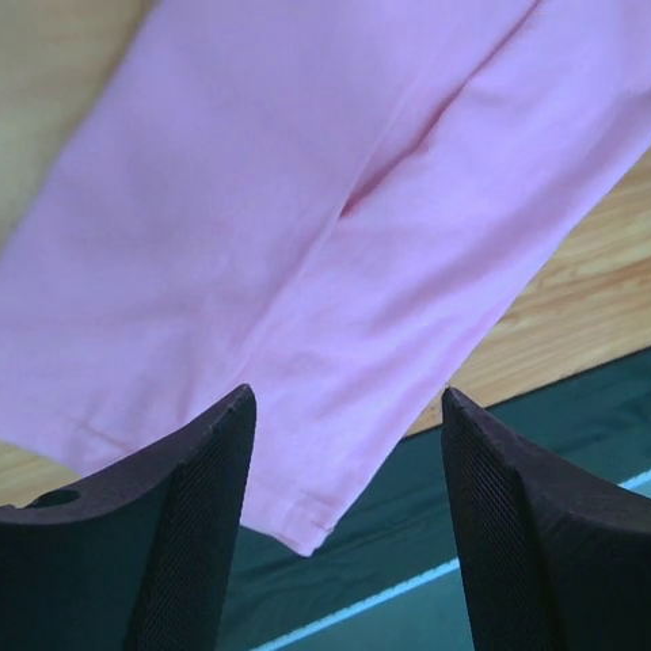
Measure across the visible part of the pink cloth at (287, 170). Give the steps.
True size: about 22.6 cm
Endpoints: (133, 43), (484, 334)
Size in the image = sqrt((484 - 133)^2 + (334 - 43)^2) = 456 px
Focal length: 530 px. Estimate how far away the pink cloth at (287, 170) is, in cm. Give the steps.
Distance = focal length * true size / size in the image = 530 * 22.6 / 456 = 26.3 cm
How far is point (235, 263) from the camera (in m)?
0.244
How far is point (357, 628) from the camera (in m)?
0.373
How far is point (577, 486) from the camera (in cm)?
8.1
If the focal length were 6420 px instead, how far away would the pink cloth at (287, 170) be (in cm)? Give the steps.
Distance = focal length * true size / size in the image = 6420 * 22.6 / 456 = 318.2 cm
